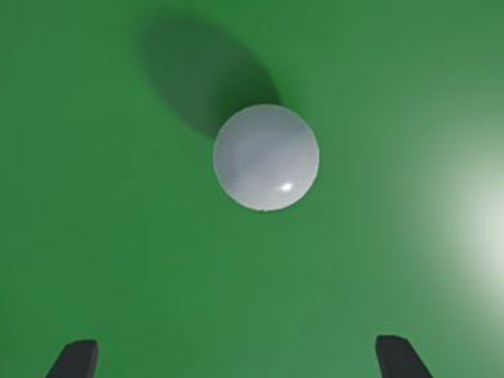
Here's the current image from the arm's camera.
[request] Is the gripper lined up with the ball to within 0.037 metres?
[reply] Yes
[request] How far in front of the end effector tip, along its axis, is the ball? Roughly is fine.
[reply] About 0.05 metres
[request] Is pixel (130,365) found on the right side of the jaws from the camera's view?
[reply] No
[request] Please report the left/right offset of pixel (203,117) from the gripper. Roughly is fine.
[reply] 0.01 metres to the left
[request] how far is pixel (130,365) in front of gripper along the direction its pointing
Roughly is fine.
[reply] About 0.08 metres
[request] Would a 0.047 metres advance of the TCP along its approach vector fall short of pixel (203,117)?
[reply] Yes
